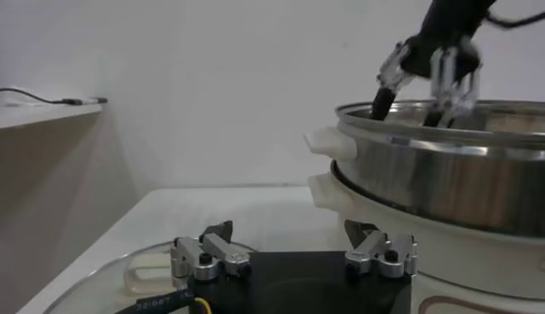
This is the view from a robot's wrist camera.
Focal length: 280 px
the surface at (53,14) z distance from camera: 0.586 metres
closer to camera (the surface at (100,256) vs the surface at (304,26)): The surface at (100,256)
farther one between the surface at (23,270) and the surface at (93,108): The surface at (23,270)
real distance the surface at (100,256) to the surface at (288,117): 0.441 metres
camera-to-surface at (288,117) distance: 0.640 metres
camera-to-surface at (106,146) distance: 0.665 metres
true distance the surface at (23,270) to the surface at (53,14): 0.679 metres
